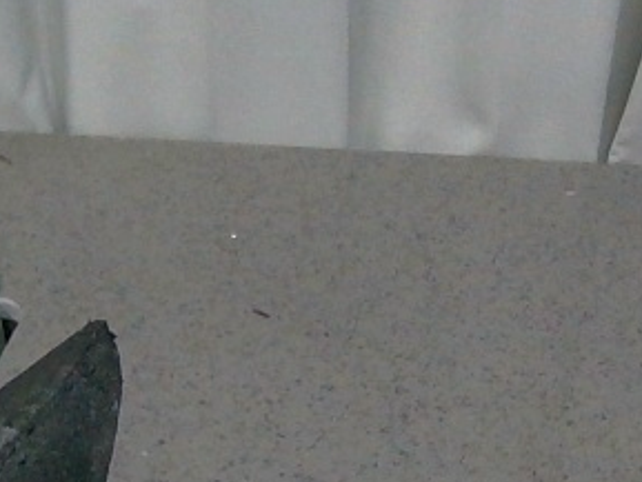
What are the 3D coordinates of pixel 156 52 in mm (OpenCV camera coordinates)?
(-114, -133, 628)

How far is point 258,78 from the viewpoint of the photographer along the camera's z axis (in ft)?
2.070

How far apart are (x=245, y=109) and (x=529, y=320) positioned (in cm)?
26.4

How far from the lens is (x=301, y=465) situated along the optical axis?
430 millimetres

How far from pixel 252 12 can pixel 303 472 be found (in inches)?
12.50

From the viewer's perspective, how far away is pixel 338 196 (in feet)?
2.006

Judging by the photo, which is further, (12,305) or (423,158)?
(423,158)

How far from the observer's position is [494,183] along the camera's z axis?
629mm

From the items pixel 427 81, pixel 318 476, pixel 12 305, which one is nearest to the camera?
pixel 318 476

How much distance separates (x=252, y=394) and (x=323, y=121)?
248 millimetres

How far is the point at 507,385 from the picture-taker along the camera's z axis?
472mm

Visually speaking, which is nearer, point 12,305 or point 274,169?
point 12,305

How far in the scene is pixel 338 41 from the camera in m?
0.607

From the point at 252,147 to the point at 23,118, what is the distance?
0.175m

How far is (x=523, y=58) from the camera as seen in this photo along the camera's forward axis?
1.977ft

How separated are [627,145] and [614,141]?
0.038ft

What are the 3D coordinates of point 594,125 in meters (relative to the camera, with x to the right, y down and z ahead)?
(0.200, -0.085, 0.631)

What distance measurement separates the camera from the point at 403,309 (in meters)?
0.519

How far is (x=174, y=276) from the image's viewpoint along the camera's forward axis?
1.785ft

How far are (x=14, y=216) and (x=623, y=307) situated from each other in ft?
1.282

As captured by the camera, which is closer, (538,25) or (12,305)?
(12,305)

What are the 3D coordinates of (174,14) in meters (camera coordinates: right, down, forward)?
(-0.099, -0.155, 0.608)

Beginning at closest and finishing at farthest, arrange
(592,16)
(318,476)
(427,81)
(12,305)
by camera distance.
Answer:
(318,476) < (12,305) < (592,16) < (427,81)
